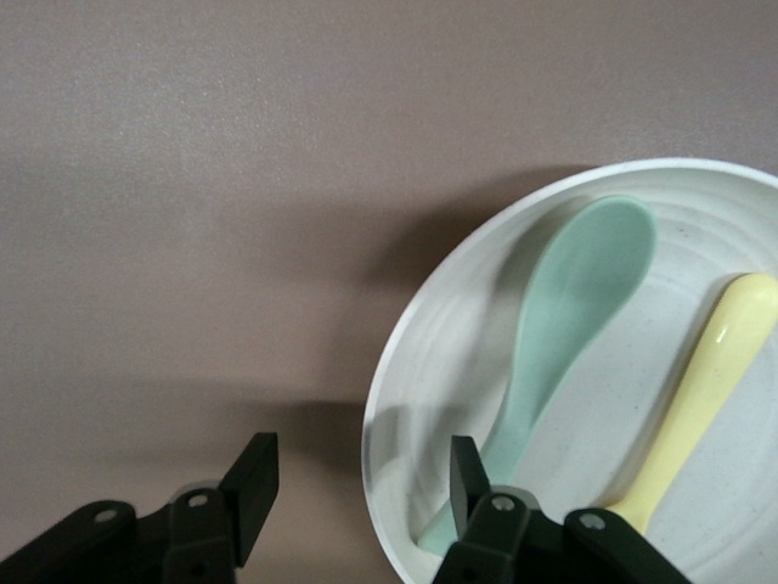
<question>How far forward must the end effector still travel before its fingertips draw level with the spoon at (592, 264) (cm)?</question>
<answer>That'd be 0.6 centimetres.</answer>
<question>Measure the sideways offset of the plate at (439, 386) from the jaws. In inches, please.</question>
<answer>1.1 inches right or so.</answer>
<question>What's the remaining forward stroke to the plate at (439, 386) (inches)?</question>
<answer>About 0.8 inches.</answer>
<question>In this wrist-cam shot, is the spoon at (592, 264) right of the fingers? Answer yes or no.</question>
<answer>yes</answer>
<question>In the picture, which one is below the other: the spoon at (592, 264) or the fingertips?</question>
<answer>The fingertips appear below the spoon at (592, 264) in the picture.</answer>
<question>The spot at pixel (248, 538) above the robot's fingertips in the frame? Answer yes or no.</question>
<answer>No.</answer>
